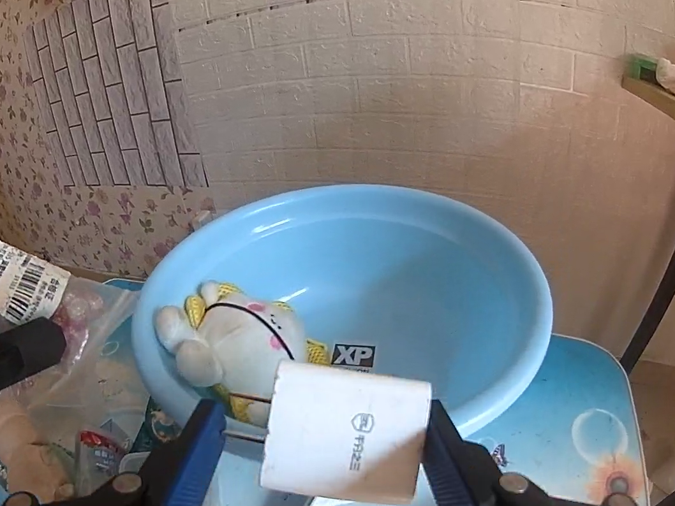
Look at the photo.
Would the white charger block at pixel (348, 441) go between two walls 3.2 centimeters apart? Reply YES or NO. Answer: NO.
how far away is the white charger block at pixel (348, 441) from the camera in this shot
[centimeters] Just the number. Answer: 10.0
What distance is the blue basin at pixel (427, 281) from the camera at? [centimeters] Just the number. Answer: 31.1
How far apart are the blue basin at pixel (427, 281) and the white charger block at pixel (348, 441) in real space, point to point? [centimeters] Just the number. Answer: 23.2
